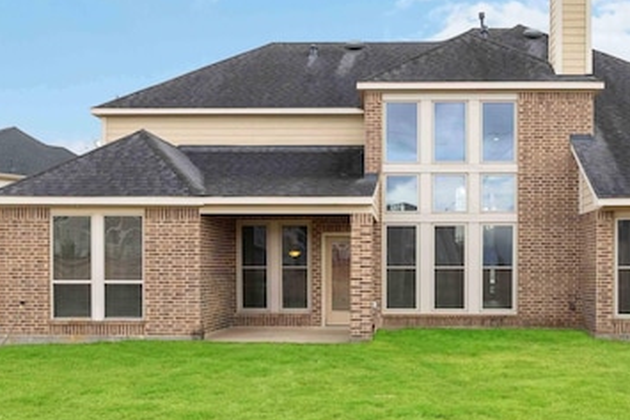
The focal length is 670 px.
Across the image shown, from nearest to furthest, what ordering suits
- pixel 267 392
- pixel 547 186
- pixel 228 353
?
pixel 267 392
pixel 228 353
pixel 547 186

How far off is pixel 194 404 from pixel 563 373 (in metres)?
5.45

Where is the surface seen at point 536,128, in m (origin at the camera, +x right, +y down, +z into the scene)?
(4.89, -1.80, 14.28)

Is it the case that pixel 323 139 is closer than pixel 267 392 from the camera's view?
No

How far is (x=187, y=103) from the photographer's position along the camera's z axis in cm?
1690

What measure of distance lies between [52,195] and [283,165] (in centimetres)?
481

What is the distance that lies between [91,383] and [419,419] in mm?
5119

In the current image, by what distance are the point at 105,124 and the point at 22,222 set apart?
4.15m

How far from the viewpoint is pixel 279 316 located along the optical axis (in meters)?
15.6

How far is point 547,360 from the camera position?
36.2ft

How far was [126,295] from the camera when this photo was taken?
13.7 meters

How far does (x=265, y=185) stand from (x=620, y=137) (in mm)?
7807

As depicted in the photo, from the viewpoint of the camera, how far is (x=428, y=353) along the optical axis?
39.1ft

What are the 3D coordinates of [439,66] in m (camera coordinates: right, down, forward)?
(2.79, -3.22, 14.67)

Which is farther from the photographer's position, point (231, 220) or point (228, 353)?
point (231, 220)

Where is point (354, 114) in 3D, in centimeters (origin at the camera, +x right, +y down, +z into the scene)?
(95, -231, 1599)

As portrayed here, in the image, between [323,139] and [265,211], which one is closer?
[265,211]

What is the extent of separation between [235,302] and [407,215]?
14.4 ft

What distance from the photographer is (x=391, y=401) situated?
28.7 feet

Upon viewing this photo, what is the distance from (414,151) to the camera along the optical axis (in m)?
14.8

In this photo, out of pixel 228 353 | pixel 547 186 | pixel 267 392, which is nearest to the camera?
pixel 267 392

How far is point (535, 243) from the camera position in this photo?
14.3 meters

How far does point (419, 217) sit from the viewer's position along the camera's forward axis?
14.8m
